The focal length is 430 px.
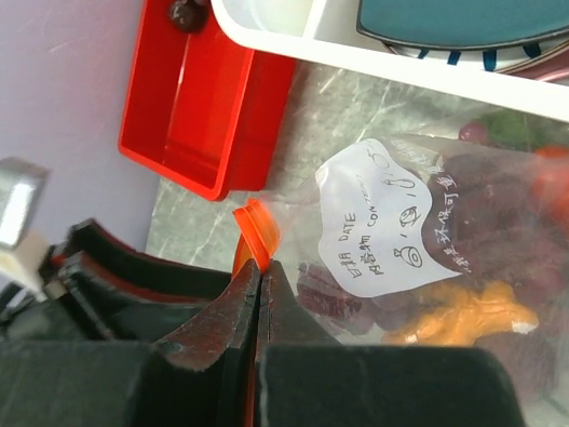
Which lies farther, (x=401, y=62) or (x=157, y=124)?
(x=157, y=124)

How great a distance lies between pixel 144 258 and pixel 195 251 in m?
0.331

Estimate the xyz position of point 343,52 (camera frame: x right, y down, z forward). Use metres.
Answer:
(0.034, -0.091, 0.240)

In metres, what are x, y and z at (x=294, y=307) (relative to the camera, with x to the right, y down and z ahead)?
(0.002, 0.022, 0.098)

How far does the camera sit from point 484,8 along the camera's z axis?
0.259 m

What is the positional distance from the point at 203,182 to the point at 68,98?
0.288 m

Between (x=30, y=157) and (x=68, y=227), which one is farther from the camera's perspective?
(x=68, y=227)

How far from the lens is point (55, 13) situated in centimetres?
58.2

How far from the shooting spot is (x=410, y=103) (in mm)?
387

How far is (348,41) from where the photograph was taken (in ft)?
1.116

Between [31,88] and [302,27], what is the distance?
0.436 m

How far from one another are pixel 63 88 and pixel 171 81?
0.158 m

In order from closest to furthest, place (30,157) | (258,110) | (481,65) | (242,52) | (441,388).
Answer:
(441,388) → (481,65) → (258,110) → (242,52) → (30,157)

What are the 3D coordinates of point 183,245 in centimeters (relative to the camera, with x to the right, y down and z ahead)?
(-15.7, 5.0, 65.3)

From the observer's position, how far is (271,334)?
0.082 m

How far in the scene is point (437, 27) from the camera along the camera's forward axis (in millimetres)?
280

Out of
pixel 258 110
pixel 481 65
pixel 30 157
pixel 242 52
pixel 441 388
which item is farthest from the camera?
pixel 30 157

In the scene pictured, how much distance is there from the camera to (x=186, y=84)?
0.666 m

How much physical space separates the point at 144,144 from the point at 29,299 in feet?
1.543

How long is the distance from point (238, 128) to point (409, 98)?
173 mm

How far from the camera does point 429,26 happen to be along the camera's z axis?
11.20 inches

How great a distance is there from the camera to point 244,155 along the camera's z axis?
18.65 inches

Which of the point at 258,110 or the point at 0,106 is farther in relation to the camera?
the point at 0,106
